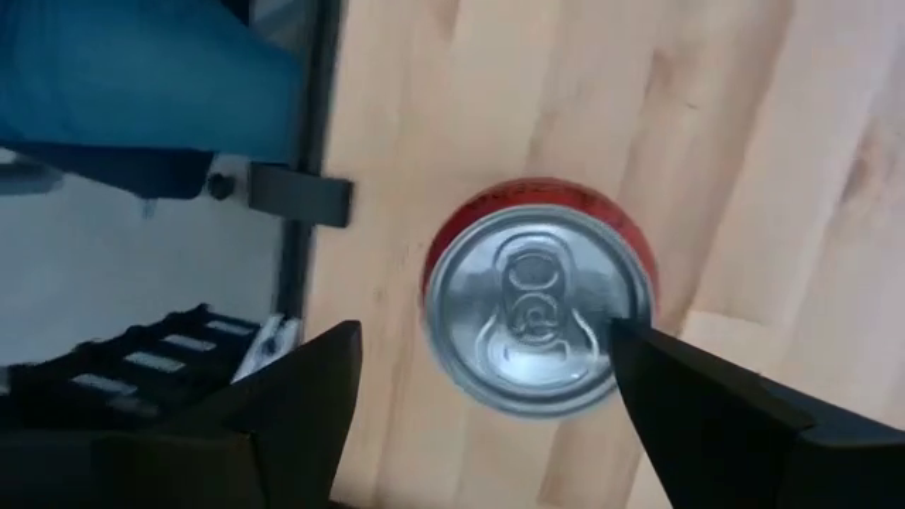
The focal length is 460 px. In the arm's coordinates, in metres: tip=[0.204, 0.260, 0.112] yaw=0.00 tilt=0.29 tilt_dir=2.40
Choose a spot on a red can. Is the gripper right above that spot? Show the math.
Red can: pixel (538, 306)
Going straight down, the gripper lands at: (493, 334)
Gap right in the image ≈ 0.010 m
Gap up in the image ≈ 0.008 m
Image right, in the arm's axes = (cos(yaw), sin(yaw)) = (cos(0.00), sin(0.00)) = (1.000, 0.000)
Image up, in the arm's axes = (-sin(yaw), cos(yaw)) = (0.000, 1.000)
Move = gap right × image right + gap up × image up = 0.010 × (1.000, 0.000) + 0.008 × (0.000, 1.000) = (0.010, 0.008) m
Goal = tip + move = (0.204, 0.260) + (0.010, 0.008) = (0.214, 0.268) m
Length of the move = √(0.010² + 0.008²) = 0.013 m
Lined up (within 0.02 m)? 0.013 < 0.02, so yes
